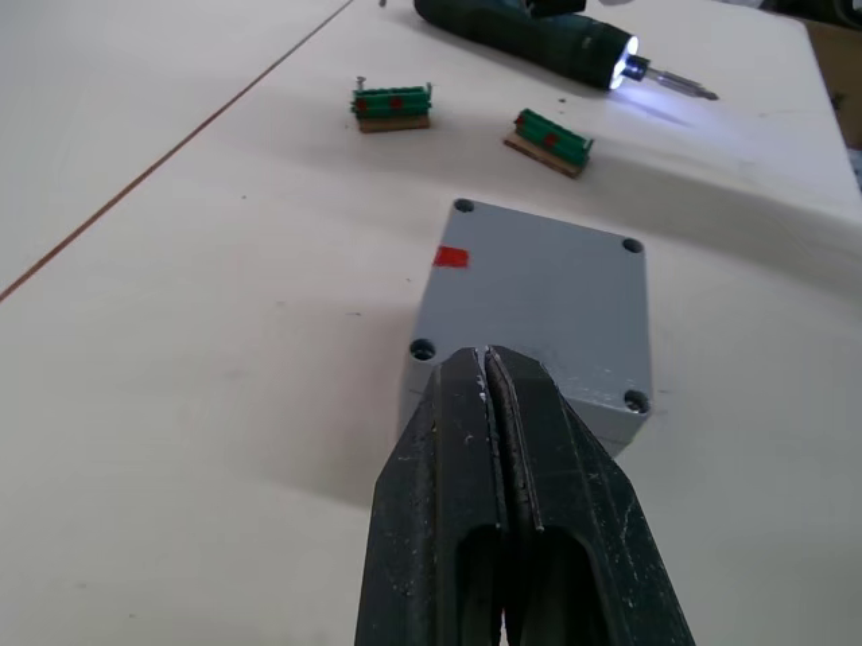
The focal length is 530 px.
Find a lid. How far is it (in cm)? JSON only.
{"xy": [546, 291], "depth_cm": 17.2}
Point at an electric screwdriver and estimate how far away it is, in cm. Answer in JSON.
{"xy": [525, 28], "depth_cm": 36.7}
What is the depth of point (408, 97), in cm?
30.7
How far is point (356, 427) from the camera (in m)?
0.196
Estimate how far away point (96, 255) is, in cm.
23.7
